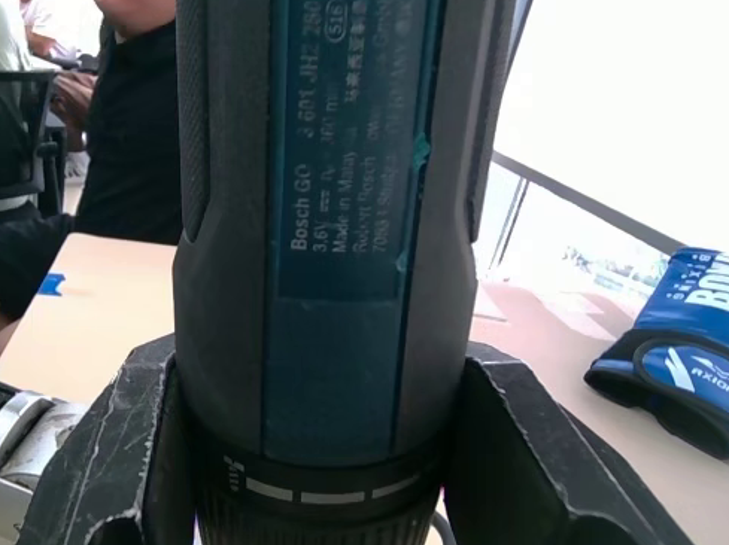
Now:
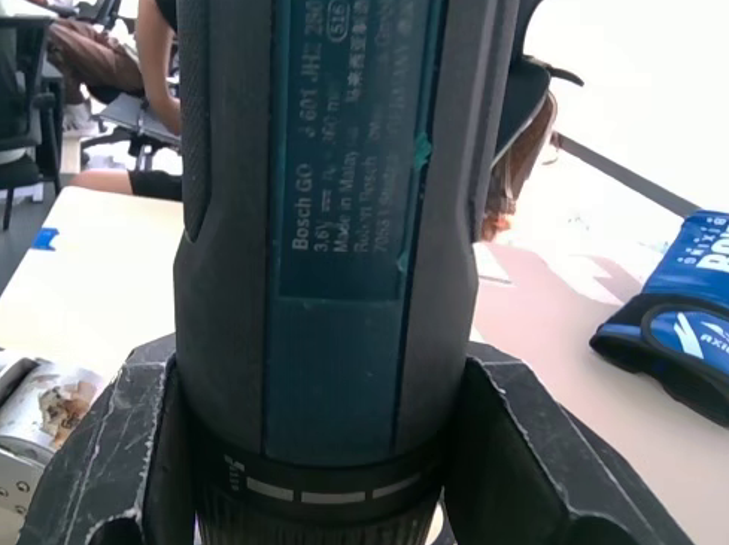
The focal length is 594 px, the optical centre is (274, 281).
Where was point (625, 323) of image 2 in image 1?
[618, 358]
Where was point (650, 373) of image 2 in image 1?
[645, 407]
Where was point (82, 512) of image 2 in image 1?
on the gripper
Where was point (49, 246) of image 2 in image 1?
[56, 291]
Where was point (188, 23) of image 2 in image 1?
on the gripper
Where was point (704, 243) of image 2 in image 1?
[691, 279]
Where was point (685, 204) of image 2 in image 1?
[672, 243]
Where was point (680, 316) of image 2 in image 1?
[671, 351]
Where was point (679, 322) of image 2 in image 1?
[669, 356]
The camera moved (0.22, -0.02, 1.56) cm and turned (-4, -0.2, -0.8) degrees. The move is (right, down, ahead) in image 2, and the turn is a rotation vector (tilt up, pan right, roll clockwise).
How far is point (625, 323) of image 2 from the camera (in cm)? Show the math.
In image 1: (618, 358)
Lens distortion: small
Corrected for the turn = (618, 358) rotated by (4, 0.2, 0.8) degrees = (618, 321)
Parallax in x = 618 − 625 = -7 px, too small to triangulate
Estimated depth ≈ 49.8 cm
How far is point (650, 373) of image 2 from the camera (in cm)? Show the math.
In image 1: (645, 407)
Lens distortion: small
Corrected for the turn = (645, 407) rotated by (4, 0.2, 0.8) degrees = (642, 370)
Parallax in x = 642 − 650 = -8 px, too small to triangulate
Estimated depth ≈ 48.2 cm
